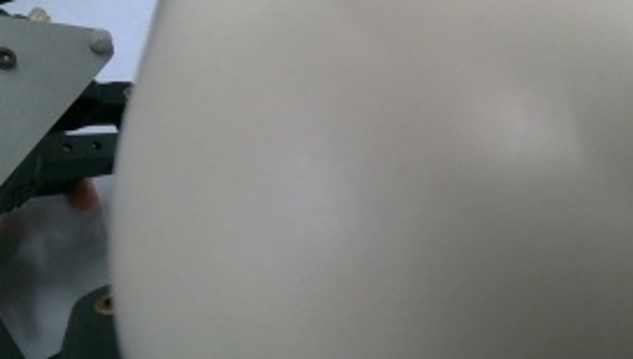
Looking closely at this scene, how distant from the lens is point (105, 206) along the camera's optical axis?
243mm

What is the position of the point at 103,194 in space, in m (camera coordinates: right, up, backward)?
(-0.100, -0.007, -0.244)

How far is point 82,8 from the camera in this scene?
1.100 ft

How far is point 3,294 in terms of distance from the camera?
221 mm

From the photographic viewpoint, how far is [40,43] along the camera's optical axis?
0.13 meters

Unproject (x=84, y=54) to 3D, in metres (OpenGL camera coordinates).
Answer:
(-0.060, 0.032, -0.135)

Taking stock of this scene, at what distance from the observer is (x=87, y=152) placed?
0.18 metres

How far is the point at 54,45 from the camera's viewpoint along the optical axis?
0.426ft

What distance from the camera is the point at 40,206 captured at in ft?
0.81

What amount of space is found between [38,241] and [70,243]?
0.02m

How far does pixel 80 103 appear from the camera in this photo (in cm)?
18.7

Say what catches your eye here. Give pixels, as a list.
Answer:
- cream bottle [485,201]
